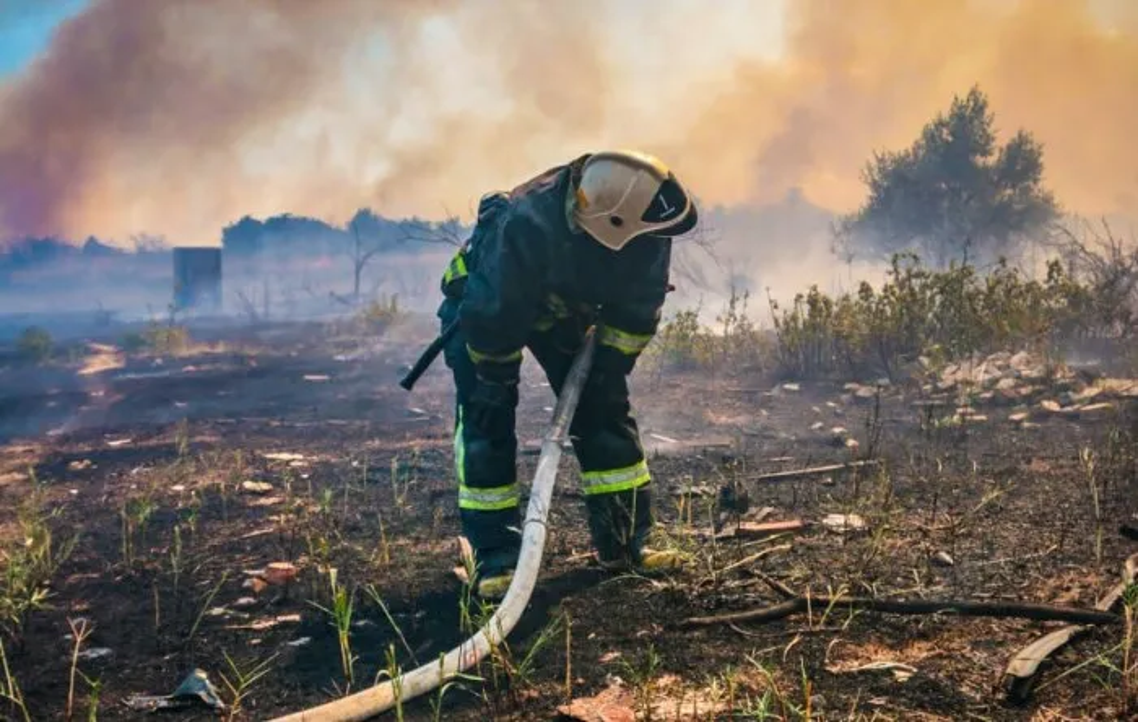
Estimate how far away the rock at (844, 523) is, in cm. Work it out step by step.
Endpoints: (821, 523), (866, 523)
True size ~ 19.7 cm
Size in pixels = 866 - 821 = 45 px
Focal length ~ 780 px
Distance from the camera = focal length * true size / size in pixels = 780 * 19.7 / 45 = 341.5 cm
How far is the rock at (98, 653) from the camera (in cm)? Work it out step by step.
Endpoints: (79, 654), (112, 651)
True size ~ 11.2 cm
Size in pixels = sqrt((112 - 79)**2 + (654 - 651)**2) = 33 px
Distance from the camera = focal length * true size / size in pixels = 780 * 11.2 / 33 = 264.7 cm
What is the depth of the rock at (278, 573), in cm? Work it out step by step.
Endpoints: (262, 572), (298, 572)
True size ~ 14.6 cm
Size in pixels = 298 - 262 = 36 px
Distance from the camera = focal length * true size / size in pixels = 780 * 14.6 / 36 = 316.3 cm
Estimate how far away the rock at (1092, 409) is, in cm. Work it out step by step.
Endpoints: (1075, 413), (1113, 405)
True size ~ 29.6 cm
Size in pixels = sqrt((1113 - 1075)**2 + (413 - 405)**2) = 39 px
Distance from the camera = focal length * true size / size in pixels = 780 * 29.6 / 39 = 592.0 cm
